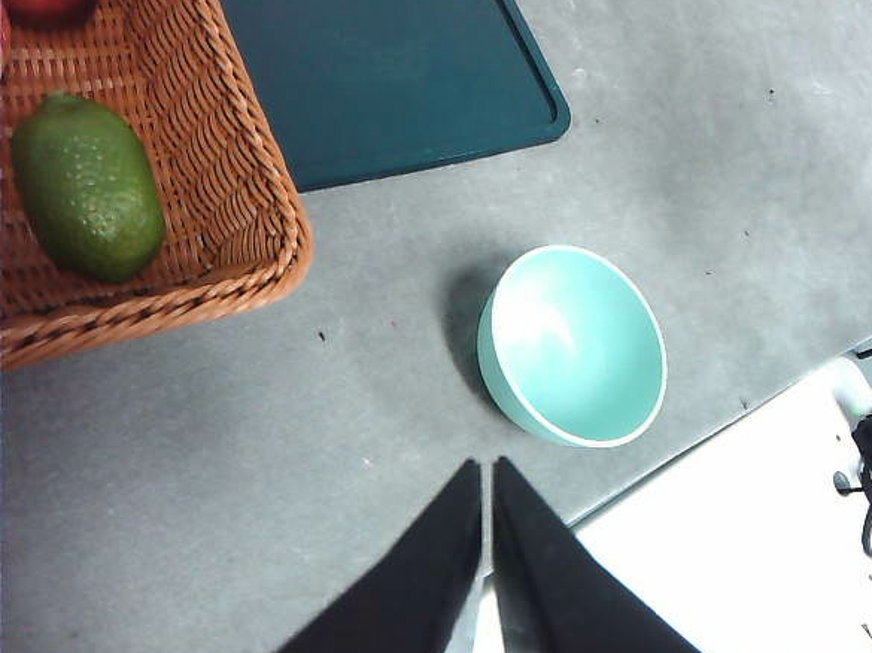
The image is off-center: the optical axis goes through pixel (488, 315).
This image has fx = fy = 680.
What are the camera-frame x, y, z coordinates of the dark green avocado, in inches? The axes are x right, y up, z backward. -> (-6.4, 2.1, -10.9)
